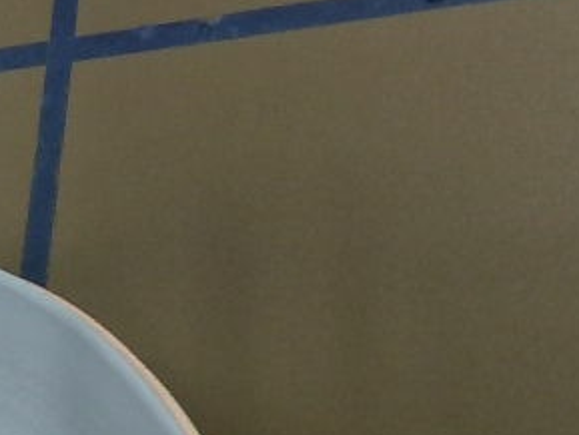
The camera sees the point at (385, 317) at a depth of 10.2 in.
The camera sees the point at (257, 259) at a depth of 10.7 in.
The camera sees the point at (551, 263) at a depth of 10.0 in.
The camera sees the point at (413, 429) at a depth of 9.6 in.
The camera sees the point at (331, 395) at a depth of 9.9 in.
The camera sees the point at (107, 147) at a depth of 11.8 in.
